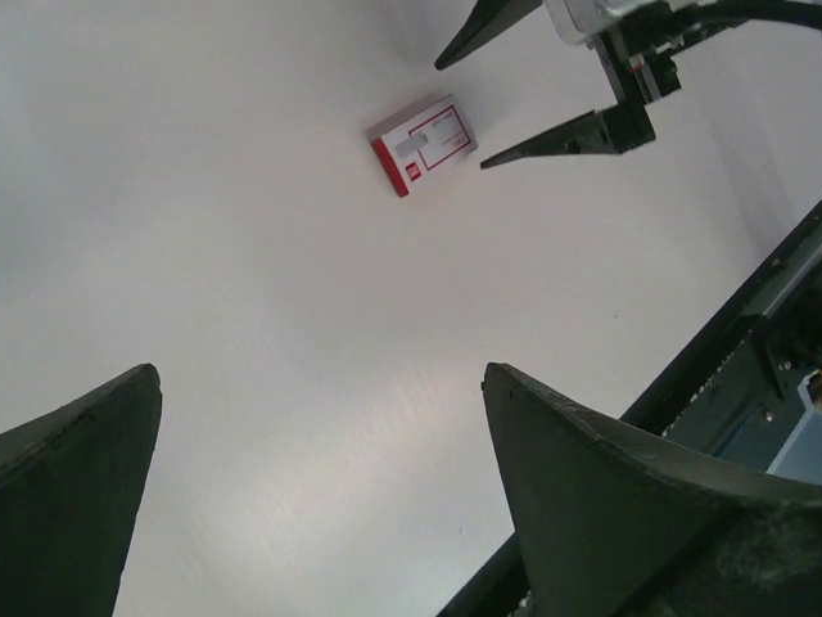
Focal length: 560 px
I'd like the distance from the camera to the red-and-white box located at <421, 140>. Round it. ~34 centimeters.
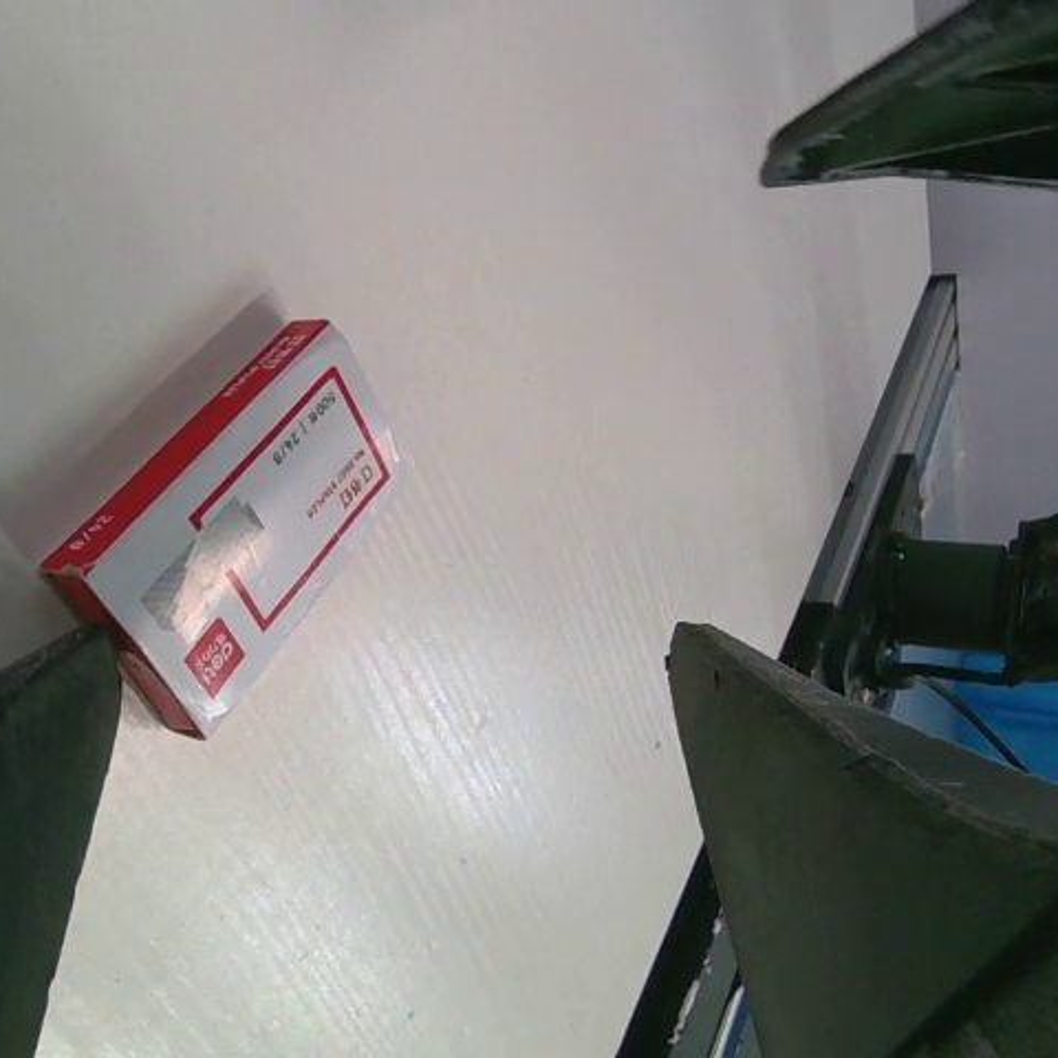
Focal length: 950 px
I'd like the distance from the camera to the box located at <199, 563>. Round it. ~15 centimeters.
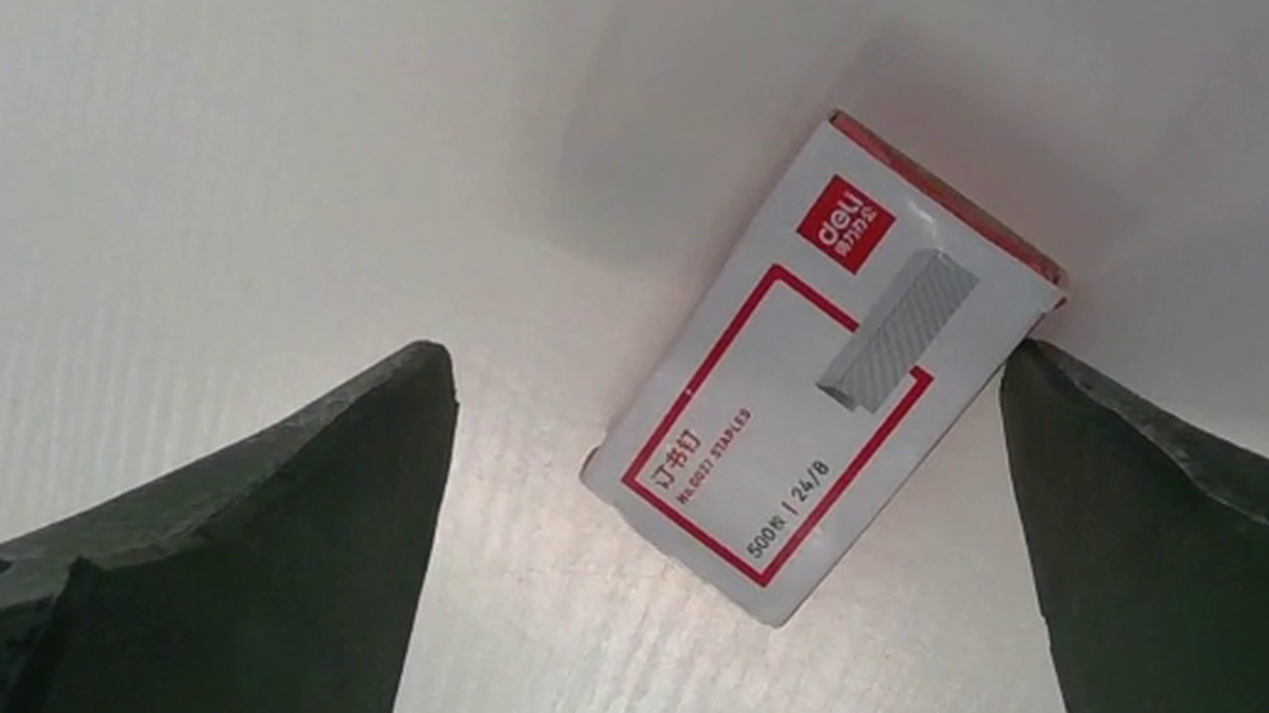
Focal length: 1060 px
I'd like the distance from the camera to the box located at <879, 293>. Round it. ~14 centimeters.
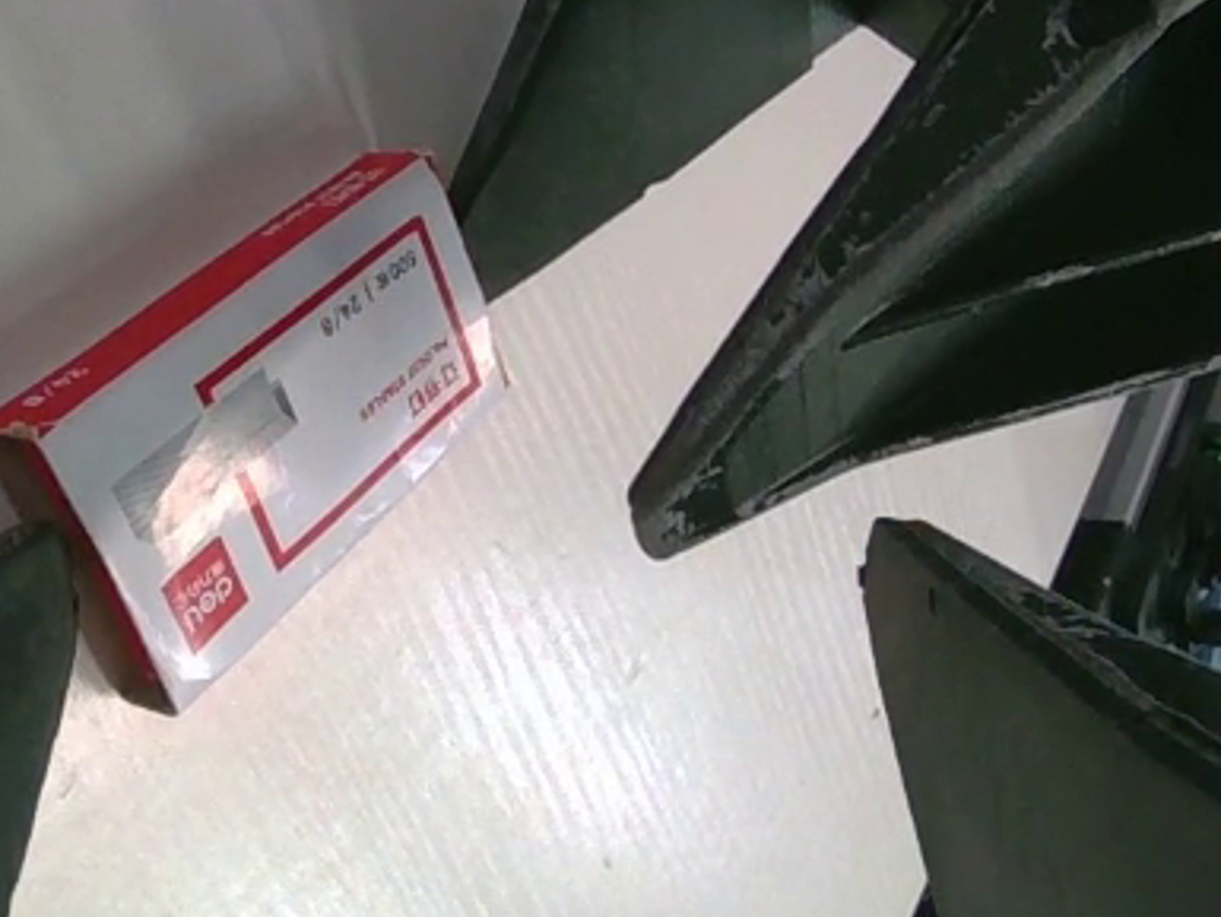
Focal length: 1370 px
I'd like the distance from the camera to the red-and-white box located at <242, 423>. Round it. ~16 centimeters.
